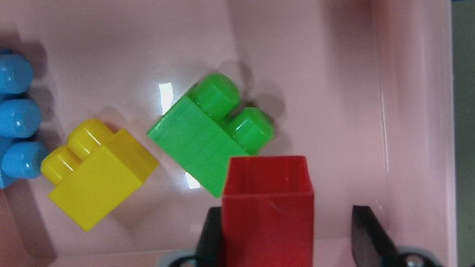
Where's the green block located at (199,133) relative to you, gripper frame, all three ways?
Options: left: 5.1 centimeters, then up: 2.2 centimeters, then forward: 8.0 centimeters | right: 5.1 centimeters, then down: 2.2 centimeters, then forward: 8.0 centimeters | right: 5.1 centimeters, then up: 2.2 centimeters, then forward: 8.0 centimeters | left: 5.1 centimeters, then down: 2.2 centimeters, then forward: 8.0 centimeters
left: 5.1 centimeters, then up: 2.2 centimeters, then forward: 8.0 centimeters

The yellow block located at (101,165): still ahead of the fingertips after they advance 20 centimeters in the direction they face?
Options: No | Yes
No

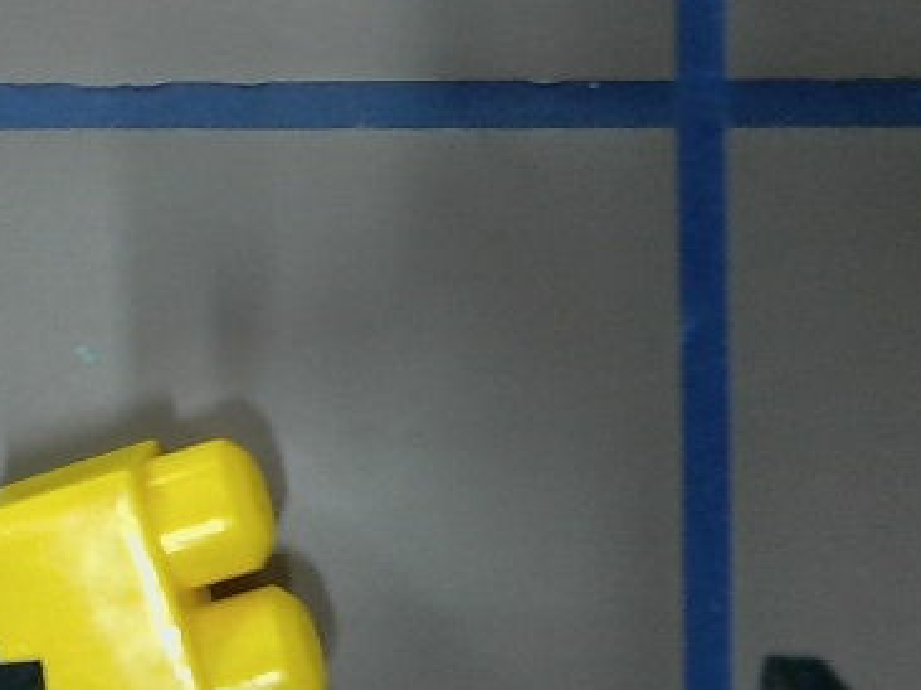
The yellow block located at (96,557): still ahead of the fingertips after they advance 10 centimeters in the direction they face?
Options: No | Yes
No

